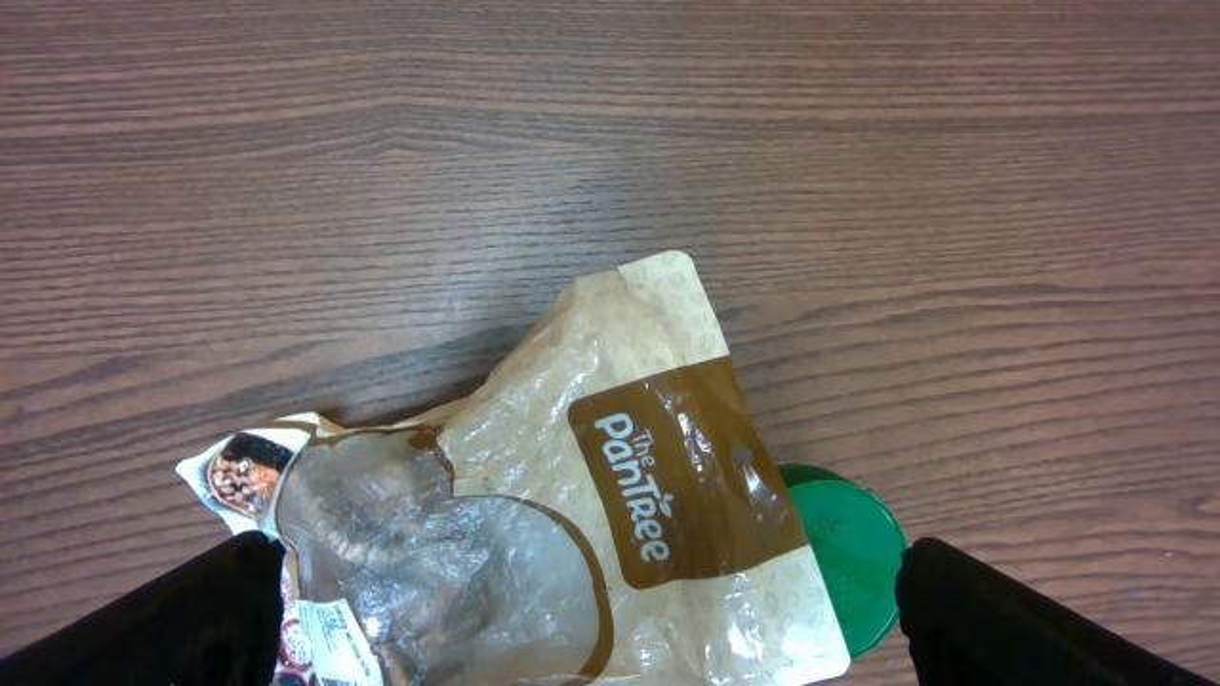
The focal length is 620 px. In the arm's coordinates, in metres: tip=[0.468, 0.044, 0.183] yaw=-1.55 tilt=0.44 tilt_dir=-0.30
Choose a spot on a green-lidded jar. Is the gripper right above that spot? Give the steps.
Green-lidded jar: at (853, 530)
Going straight down, the gripper lands at: (553, 437)
Gap right in the image ≈ 0.100 m
Gap up in the image ≈ -0.030 m
Image right, in the arm's axes = (cos(yaw), sin(yaw)) = (cos(-1.55), sin(-1.55)) = (0.021, -1.000)
Image up, in the arm's axes = (-sin(yaw), cos(yaw)) = (1.000, 0.021)
Move = gap right × image right + gap up × image up = 0.100 × (0.021, -1.000) + (-0.030) × (1.000, 0.021) = (-0.028, -0.101) m
New position = tip + move = (0.468, 0.044) + (-0.028, -0.101) = (0.440, -0.057) m
Length of the move = √((-0.028)² + (-0.101)²) = 0.105 m
Lined up (within 0.02 m)? 0.105 ≥ 0.02, so no
